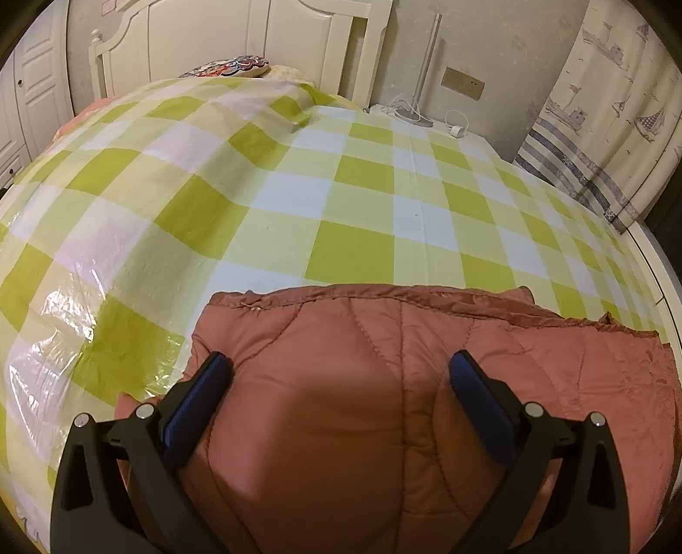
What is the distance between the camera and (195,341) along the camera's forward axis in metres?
0.115

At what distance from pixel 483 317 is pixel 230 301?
0.430ft

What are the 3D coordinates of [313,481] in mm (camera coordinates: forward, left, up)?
(72, 9, -70)

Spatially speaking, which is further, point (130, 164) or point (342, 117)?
point (342, 117)

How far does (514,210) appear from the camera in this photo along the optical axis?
0.272m

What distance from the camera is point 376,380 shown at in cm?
9.7

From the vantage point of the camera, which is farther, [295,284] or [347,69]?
[347,69]

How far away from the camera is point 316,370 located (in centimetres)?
9.8

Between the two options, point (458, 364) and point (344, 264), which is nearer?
point (458, 364)

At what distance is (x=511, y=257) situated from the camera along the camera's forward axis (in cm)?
21.4

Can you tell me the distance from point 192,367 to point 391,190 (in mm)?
215

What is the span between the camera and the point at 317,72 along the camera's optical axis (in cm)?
79.7

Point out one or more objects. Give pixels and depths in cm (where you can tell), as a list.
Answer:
- striped curtain (600, 125)
- rust-red quilted jacket (383, 385): 9.6 cm
- patterned pillow (227, 69): 55.7 cm
- white headboard (236, 43)

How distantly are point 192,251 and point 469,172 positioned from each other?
0.326 m

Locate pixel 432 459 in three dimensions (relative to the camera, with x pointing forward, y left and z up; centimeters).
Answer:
(8.2, -3.6, -7.1)

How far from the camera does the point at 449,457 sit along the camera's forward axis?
8.1 cm

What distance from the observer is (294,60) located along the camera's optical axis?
2.492 feet

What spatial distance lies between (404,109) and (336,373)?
1.054 metres
